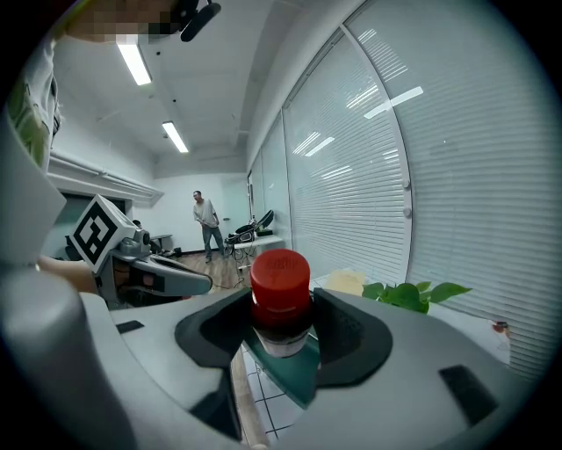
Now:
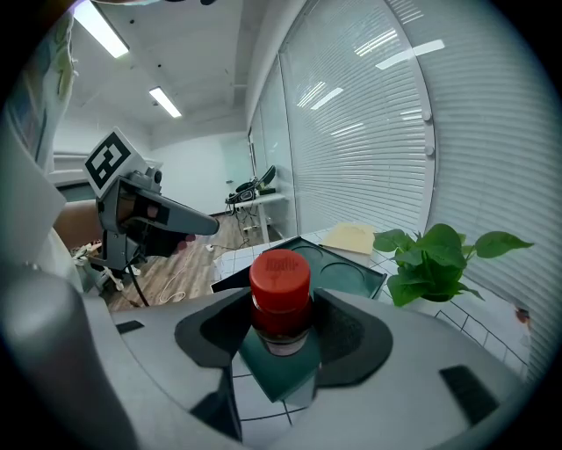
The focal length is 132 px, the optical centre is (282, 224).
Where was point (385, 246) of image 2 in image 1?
[370, 295]
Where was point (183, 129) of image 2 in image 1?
[187, 163]
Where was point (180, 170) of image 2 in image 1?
[180, 202]
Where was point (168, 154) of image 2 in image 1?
[170, 185]
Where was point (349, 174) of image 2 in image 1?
[342, 226]
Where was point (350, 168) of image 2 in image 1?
[343, 221]
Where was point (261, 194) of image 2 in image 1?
[259, 236]
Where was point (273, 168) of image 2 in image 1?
[271, 212]
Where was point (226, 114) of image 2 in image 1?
[229, 155]
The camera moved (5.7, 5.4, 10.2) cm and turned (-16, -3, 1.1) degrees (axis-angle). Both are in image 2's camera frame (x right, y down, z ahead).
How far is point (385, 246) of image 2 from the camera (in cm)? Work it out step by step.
Match in image 1: (370, 295)
Lens distortion: too large to triangulate
Depth by eye ≈ 20.1 cm
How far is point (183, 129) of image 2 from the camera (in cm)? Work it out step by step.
Match in image 1: (187, 163)
Lens distortion: too large to triangulate
Depth by eye ≈ 296.1 cm
